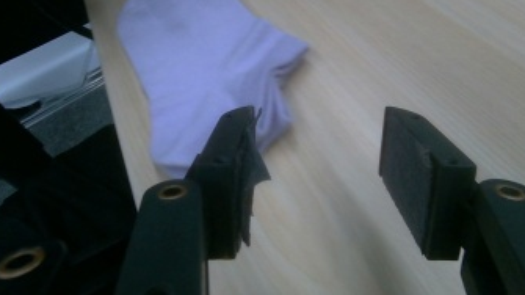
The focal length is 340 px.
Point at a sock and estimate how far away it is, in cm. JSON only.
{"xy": [207, 55], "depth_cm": 20.4}
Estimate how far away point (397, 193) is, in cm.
9.2
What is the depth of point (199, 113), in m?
0.178
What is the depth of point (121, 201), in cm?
28.7
